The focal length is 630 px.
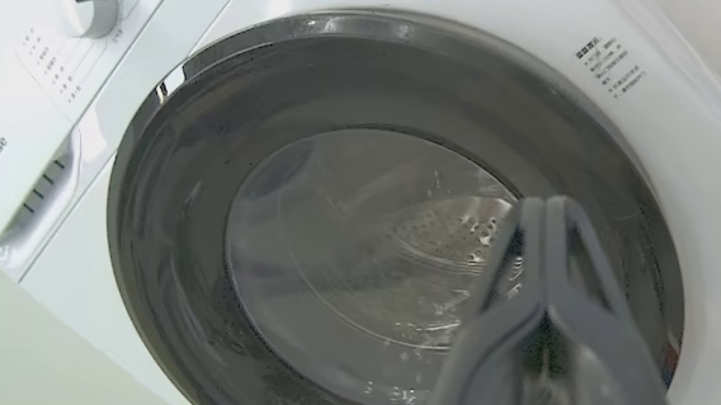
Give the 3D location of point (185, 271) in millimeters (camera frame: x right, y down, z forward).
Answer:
(-147, 59, 611)

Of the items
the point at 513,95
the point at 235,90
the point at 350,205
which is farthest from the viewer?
the point at 350,205

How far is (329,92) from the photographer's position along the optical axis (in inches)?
18.47

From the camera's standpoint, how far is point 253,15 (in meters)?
0.497

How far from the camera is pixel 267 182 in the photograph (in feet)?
1.905

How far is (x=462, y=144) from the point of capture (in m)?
0.457

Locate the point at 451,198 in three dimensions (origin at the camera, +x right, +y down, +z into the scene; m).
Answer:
(0.077, -0.004, 0.548)

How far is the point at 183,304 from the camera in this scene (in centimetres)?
62.4

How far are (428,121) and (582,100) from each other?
4.46 inches

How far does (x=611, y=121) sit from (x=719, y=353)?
23.7cm

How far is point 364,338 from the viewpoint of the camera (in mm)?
655

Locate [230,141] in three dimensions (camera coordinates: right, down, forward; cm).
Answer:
(-9.6, -4.8, 52.4)

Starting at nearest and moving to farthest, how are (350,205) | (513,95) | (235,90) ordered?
1. (513,95)
2. (235,90)
3. (350,205)

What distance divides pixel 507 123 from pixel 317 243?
0.252 meters

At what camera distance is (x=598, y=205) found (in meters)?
0.423

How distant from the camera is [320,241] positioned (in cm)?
61.6

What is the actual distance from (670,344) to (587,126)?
19.1 centimetres

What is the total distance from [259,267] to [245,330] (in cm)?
6.3

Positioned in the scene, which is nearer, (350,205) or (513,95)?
(513,95)

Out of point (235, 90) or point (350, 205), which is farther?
point (350, 205)

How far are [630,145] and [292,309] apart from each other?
0.371m

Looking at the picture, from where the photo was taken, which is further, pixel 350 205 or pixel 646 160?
pixel 350 205

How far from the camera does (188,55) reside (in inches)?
21.01
